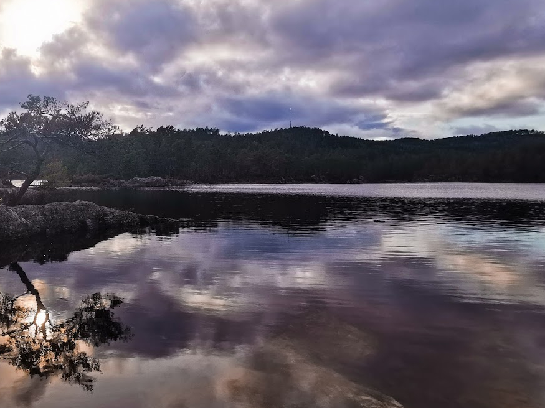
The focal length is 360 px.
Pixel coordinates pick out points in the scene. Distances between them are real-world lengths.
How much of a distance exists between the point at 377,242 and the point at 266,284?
42.5 feet

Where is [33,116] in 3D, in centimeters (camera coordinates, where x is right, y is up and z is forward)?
(-2145, 786, 3181)

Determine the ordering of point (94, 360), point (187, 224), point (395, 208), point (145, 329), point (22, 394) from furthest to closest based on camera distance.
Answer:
point (395, 208) > point (187, 224) > point (145, 329) > point (94, 360) > point (22, 394)

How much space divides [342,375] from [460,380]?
2.44m

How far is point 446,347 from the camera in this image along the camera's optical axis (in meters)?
9.00

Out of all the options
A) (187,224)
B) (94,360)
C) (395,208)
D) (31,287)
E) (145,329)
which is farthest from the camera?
(395,208)

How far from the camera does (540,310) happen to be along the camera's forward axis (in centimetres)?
1173

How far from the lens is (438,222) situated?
117 ft

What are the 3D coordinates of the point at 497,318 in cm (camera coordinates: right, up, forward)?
(691, -353, 1096)

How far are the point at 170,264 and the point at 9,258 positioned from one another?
9.00m

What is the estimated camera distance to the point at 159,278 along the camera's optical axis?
15734 mm

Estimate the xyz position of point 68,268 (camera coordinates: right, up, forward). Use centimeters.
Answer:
(-996, -315, 1735)

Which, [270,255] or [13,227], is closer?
[270,255]

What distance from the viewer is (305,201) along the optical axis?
67.8 metres

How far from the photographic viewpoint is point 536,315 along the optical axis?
11.3 m

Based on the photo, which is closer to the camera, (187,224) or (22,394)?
(22,394)

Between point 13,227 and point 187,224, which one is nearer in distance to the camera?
point 13,227

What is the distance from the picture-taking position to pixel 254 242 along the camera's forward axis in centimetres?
2506

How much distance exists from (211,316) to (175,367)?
3166mm

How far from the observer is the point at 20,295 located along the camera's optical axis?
43.0 ft

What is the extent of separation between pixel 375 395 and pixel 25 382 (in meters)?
7.07

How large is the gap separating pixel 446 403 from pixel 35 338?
32.4ft

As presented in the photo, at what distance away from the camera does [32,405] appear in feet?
21.7
